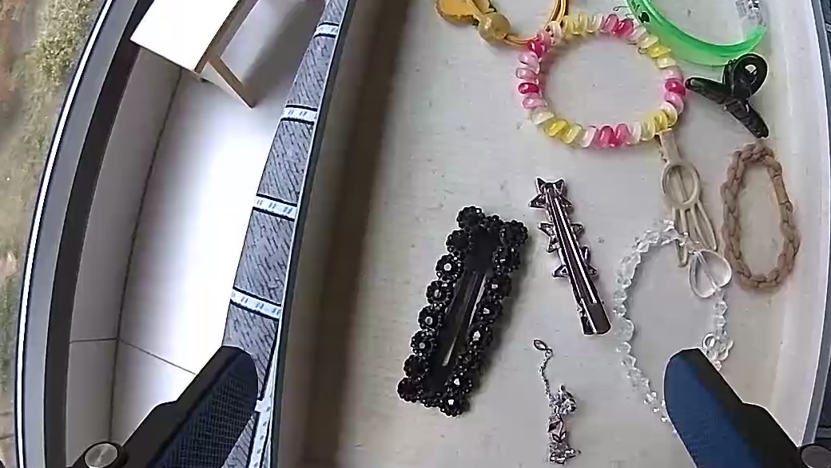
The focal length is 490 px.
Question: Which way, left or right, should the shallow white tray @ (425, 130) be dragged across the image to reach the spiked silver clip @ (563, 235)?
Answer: Right

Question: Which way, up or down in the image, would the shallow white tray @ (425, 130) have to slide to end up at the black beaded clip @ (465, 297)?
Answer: Down

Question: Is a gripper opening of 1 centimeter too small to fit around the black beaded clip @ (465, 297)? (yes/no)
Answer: Yes

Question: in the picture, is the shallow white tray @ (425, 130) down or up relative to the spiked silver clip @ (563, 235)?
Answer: Up

